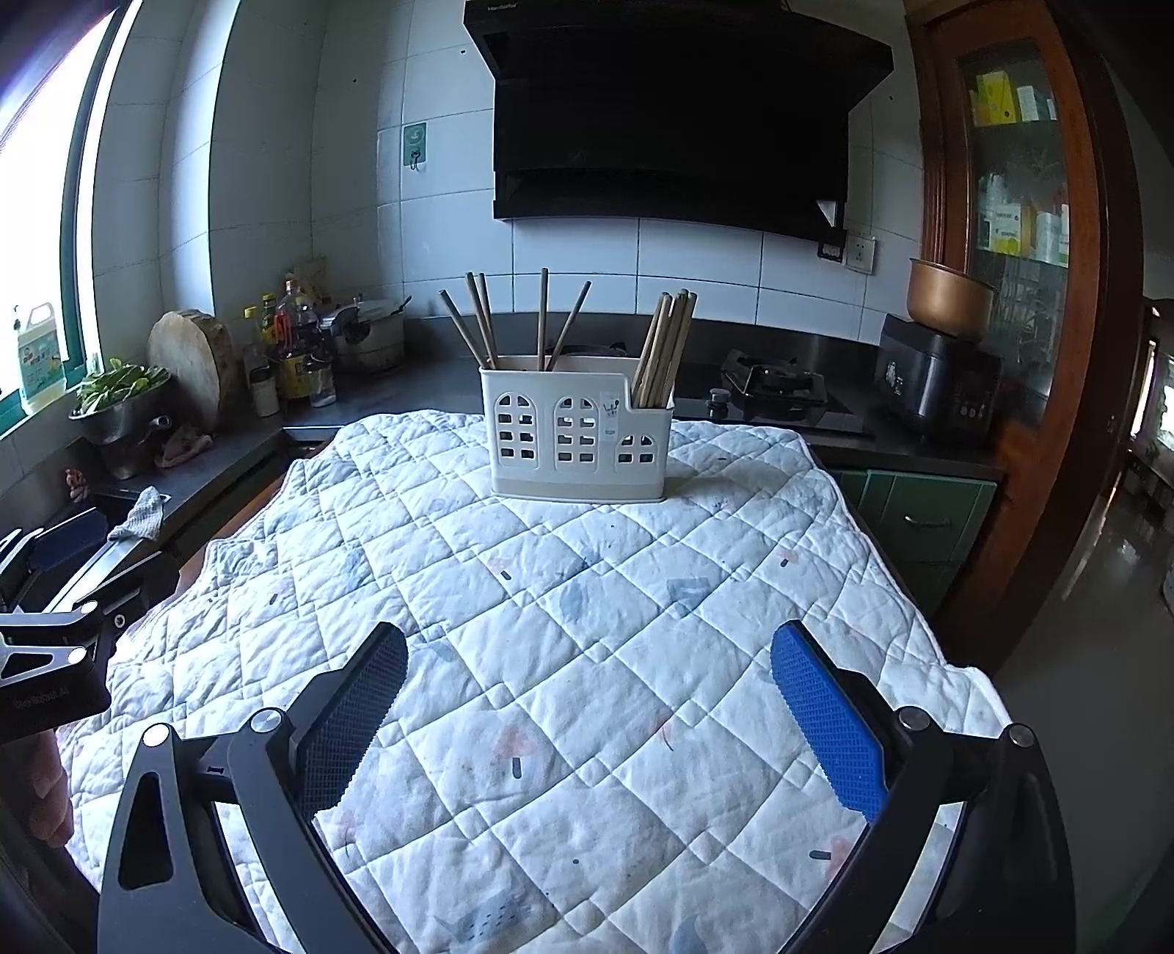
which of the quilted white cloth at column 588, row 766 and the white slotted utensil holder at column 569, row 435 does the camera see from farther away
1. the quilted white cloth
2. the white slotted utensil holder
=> 2
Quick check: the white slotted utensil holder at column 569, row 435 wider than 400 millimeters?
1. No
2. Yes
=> 1
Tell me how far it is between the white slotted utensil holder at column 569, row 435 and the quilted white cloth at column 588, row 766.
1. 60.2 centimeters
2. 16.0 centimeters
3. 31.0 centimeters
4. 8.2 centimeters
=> 3
